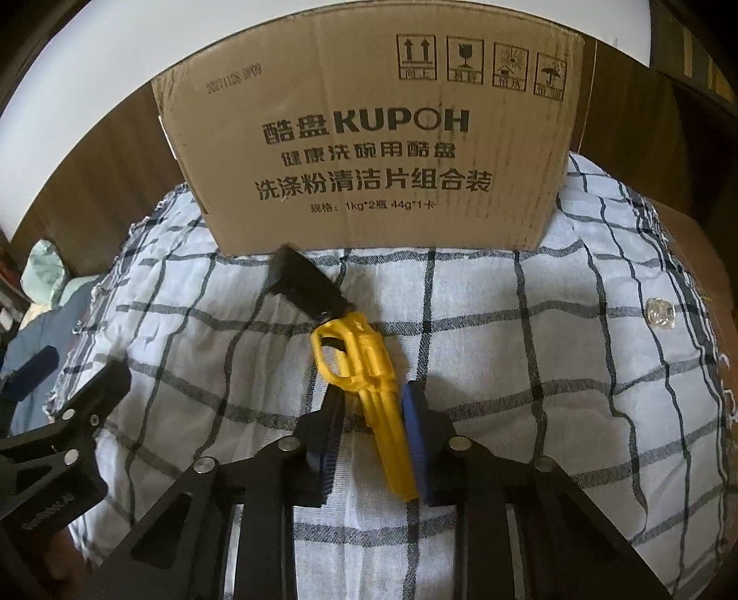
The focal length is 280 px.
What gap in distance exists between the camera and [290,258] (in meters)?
0.126

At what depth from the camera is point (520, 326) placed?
0.141 metres

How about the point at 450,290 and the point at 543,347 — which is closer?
the point at 543,347

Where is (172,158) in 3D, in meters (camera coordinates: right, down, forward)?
(-0.321, -0.256, 0.320)

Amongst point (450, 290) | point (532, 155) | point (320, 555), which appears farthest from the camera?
point (450, 290)

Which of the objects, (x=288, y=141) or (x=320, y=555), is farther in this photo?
(x=288, y=141)

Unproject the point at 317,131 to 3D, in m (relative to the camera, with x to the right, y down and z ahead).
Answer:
(-0.028, -0.093, 0.118)

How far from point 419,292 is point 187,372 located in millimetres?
149

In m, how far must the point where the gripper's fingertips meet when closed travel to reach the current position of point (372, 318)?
0.045

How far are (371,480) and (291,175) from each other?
6.23 inches

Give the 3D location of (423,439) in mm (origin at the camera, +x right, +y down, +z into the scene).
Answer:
(16, 38, 82)

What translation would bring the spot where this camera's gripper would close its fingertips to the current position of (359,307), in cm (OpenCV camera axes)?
(-0.9, -4.2, 3.1)

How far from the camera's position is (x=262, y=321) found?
6.38 inches

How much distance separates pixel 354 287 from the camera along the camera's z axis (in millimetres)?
167

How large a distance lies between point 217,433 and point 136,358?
0.102 metres

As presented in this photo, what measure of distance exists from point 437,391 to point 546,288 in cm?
9.5

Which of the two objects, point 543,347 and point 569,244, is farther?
point 569,244

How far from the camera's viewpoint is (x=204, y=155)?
0.408ft

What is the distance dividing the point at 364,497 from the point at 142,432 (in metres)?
0.141

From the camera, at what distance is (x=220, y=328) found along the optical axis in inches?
6.37

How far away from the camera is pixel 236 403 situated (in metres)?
0.133

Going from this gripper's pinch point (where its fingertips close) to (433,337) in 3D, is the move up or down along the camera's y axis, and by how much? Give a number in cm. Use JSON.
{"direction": "up", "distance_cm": 2.7}

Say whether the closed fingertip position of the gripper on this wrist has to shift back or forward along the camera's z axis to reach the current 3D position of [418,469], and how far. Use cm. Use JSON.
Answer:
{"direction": "back", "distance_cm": 5.2}

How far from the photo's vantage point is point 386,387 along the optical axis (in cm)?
11.9

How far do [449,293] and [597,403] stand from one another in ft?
0.345

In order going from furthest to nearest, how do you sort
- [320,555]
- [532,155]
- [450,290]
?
[450,290] > [532,155] > [320,555]

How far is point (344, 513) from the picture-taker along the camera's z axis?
101 mm
